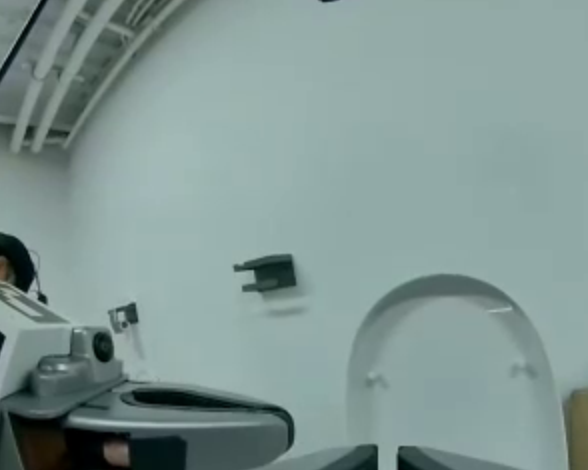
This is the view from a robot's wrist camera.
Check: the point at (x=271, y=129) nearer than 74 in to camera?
yes
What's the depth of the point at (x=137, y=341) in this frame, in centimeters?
163.6
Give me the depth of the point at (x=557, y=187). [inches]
19.9
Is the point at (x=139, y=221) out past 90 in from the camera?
no
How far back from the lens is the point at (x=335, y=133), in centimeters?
87.5
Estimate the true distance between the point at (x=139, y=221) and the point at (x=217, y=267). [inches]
27.0
